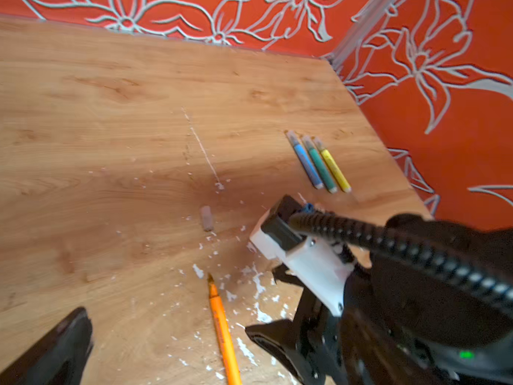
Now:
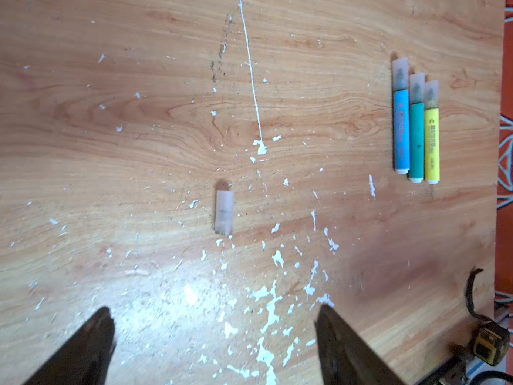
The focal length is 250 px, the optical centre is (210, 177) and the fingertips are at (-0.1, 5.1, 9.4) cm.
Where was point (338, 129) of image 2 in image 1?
[266, 171]
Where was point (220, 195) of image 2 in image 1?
[202, 210]
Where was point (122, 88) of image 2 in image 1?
[143, 169]
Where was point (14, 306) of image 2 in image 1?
[102, 277]
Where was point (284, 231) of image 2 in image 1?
[249, 229]
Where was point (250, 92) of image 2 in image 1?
[207, 161]
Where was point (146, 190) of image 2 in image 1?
[161, 213]
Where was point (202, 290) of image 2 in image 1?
[205, 266]
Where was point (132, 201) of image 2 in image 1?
[155, 219]
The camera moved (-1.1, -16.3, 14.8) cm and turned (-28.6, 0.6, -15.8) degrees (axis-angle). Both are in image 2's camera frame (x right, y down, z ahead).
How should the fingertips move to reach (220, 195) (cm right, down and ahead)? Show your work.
In image 1: (202, 210)
Lens distortion: small
With the camera's turn undone = (202, 210) rotated by (28.6, -0.6, 15.8) degrees = (208, 78)
Disparity in y = 78 - 195 = -117 px
Pixels from centre = 78 - 177 = -99 px
Depth = (focal length * move down - pixels from centre * move ahead) / disparity = (250 * (-16.3) - (-99) * 14.8) / (-117) = (-4075 - (-1465.2)) / (-117) = -2609.8 / (-117) = 22.3 cm
Right of the camera = (x - centre x) * depth / focal length = (220 - 210) * 22.3 / 250 = 0.9 cm
Down from the camera = (y - centre y) * depth / focal length = (195 - 177) * 22.3 / 250 = 1.6 cm
Offset = (right, down, depth) - fingertips = (0.9, 1.6, 22.3) - (-0.1, 5.1, 9.4) = (1.0, -3.5, 12.9) cm
Between the fingers? no
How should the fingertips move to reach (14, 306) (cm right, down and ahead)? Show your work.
In image 1: (102, 277)
Lens distortion: small
With the camera's turn undone = (102, 277) rotated by (28.6, -0.6, 15.8) degrees = (98, 117)
Disparity in y = 117 - 306 = -189 px
Pixels from centre = 117 - 177 = -60 px
Depth = (focal length * move down - pixels from centre * move ahead) / disparity = (250 * (-16.3) - (-60) * 14.8) / (-189) = (-4075 - (-888)) / (-189) = -3187 / (-189) = 16.9 cm
Right of the camera ~ -13.4 cm
Down from the camera ~ 8.2 cm
Offset = (right, down, depth) - fingertips = (-13.4, 8.2, 16.9) - (-0.1, 5.1, 9.4) = (-13.3, 3.1, 7.5) cm
Between the fingers? no
